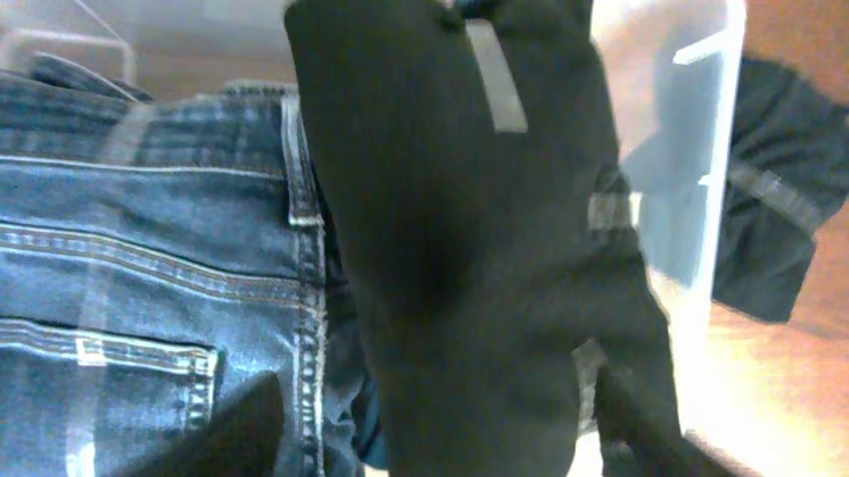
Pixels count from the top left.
Which way to the black garment at (491, 282) from the tool tip, left or right?
=> right
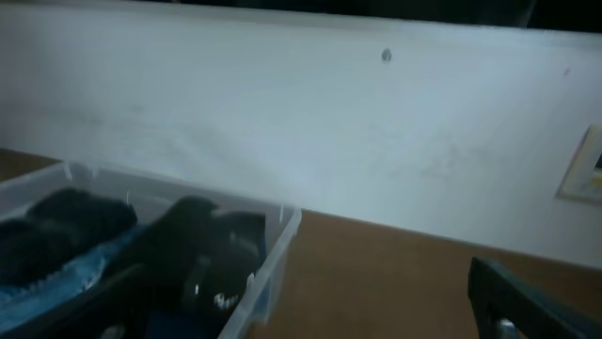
Which way to the blue garment at (25, 301) from the tool tip, left or right?
=> left
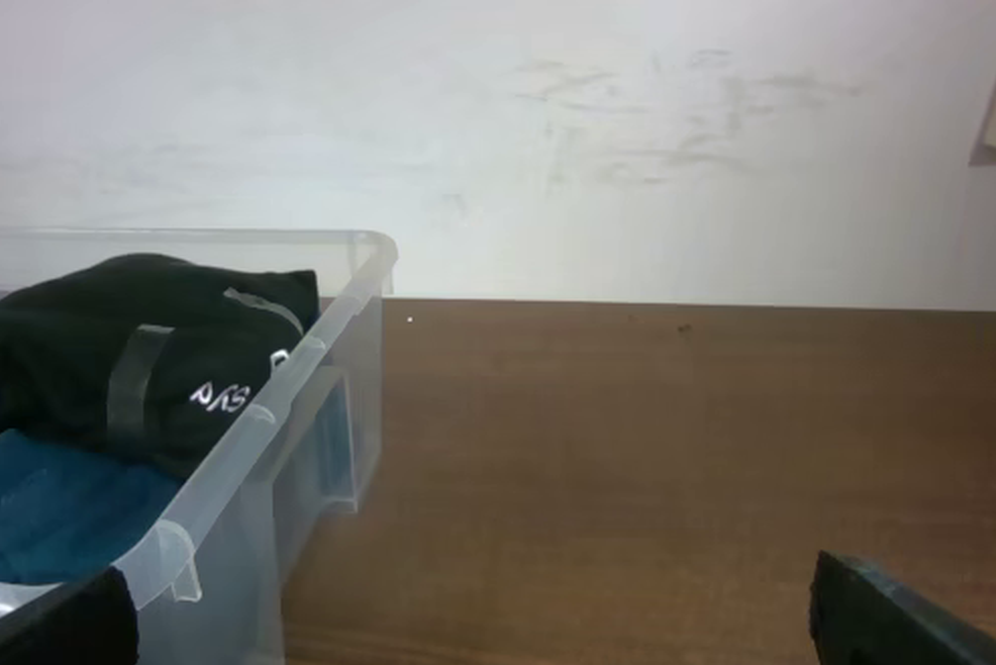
Which way to the black garment at (9, 366) from the tool tip, left or right?
=> left
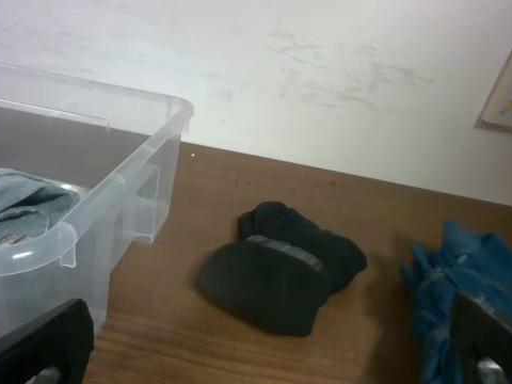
Which way to the black garment at (274, 222) from the tool tip, left or right?
=> right
